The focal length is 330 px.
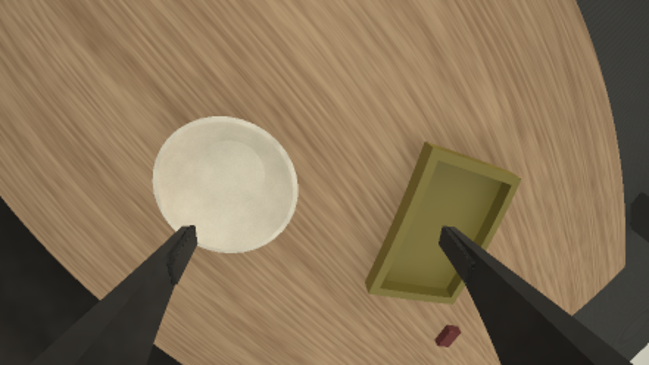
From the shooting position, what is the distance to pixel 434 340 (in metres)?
0.33

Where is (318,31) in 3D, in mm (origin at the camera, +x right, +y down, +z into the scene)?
(-2, -99, 202)

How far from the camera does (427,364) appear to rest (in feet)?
1.15

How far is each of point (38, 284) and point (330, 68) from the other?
0.52m

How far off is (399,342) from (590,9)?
1504mm

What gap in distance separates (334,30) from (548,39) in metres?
0.18

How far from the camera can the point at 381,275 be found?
10.38 inches

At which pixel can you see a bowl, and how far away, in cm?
(225, 184), 23.3 cm

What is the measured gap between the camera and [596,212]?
0.954 ft

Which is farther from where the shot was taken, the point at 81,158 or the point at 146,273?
the point at 81,158

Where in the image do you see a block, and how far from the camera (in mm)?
[448,336], 315 mm

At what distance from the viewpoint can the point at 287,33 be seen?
0.20 meters

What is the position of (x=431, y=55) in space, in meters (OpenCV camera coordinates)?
(0.077, -0.089, 0.215)

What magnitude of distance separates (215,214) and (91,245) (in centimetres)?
13.6

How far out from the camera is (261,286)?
276mm

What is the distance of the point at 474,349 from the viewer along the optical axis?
35.0 centimetres

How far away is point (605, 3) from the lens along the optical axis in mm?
929

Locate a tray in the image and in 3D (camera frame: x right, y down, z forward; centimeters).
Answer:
(439, 206), at (9.4, 1.9, 25.9)

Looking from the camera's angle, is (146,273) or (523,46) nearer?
(146,273)
